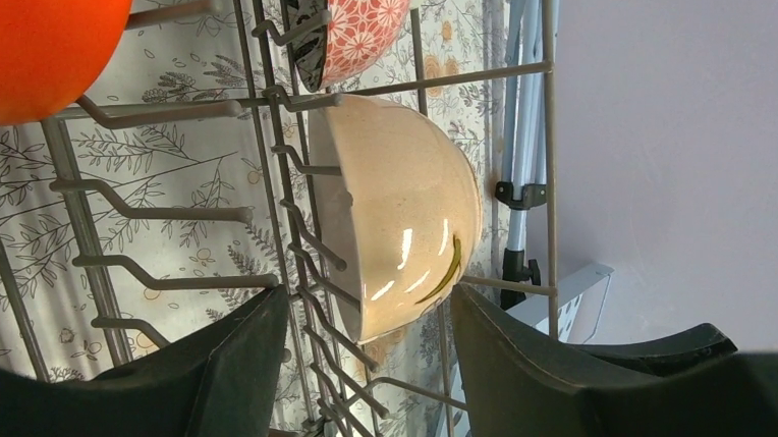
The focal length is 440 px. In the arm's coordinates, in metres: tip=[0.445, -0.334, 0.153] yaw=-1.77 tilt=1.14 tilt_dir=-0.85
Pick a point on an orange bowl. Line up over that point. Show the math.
Orange bowl: at (32, 33)
Spot straight below the gripper: (167, 256)
Error right in the picture: about -0.082 m
Error up in the picture: about 0.068 m
Picture right, in the arm's axes = (cos(yaw), sin(yaw)) = (cos(-1.77), sin(-1.77)) = (-0.198, -0.980)
Picture up, in the arm's axes = (-sin(yaw), cos(yaw)) = (0.980, -0.198)
Move = error right * picture right + error up * picture up = -0.082 * (-0.198, -0.980) + 0.068 * (0.980, -0.198) = (0.083, 0.067) m
Goal = tip + move = (0.445, -0.334) + (0.083, 0.067) = (0.528, -0.267) m
Distance to move = sqrt(0.083^2 + 0.067^2) = 0.107 m
Lined up before the move (within 0.02 m)? 0.107 >= 0.02, so no
